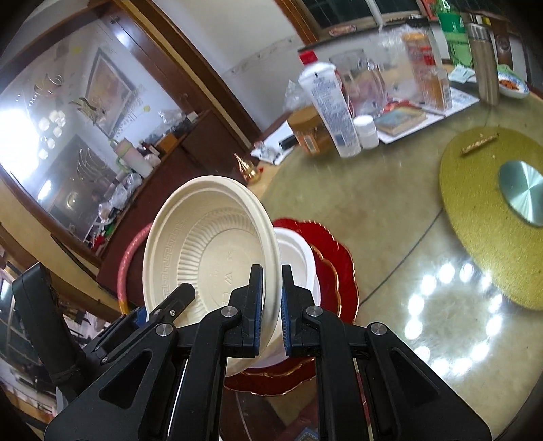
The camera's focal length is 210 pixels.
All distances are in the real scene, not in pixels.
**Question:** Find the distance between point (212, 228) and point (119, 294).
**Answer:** approx 0.940 metres

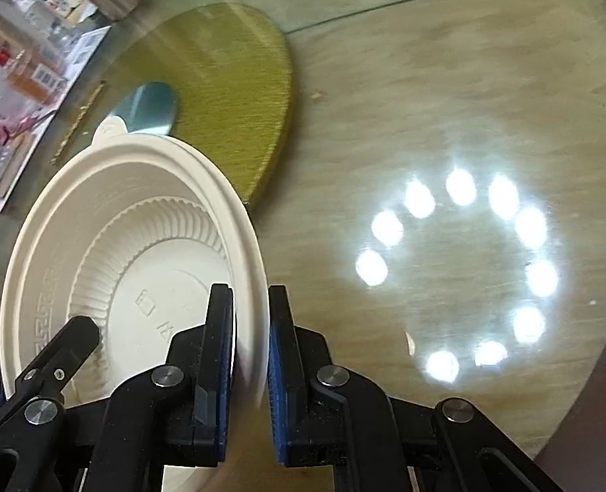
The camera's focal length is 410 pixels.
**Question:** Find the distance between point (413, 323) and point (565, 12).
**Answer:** approx 0.240 metres

